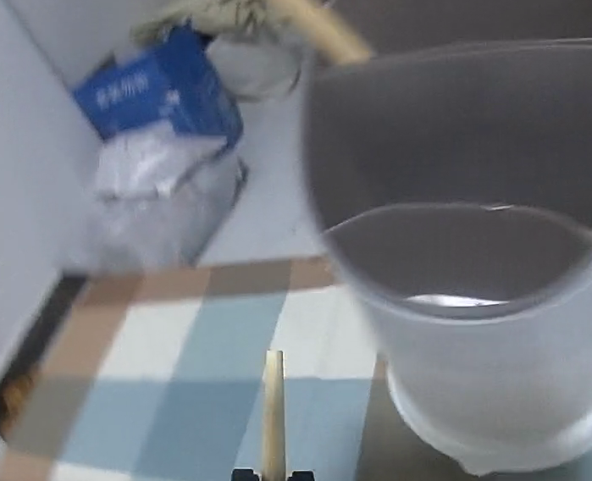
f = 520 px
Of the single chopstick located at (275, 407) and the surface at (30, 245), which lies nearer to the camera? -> The single chopstick located at (275, 407).
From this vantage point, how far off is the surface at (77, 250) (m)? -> Approx. 1.128 m.
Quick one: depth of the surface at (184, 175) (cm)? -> Approx. 114.8 cm.
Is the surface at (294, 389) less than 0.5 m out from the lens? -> Yes.
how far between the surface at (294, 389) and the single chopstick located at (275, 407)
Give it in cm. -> Approx. 13.9 cm.
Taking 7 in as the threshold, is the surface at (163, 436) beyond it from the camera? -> Yes.
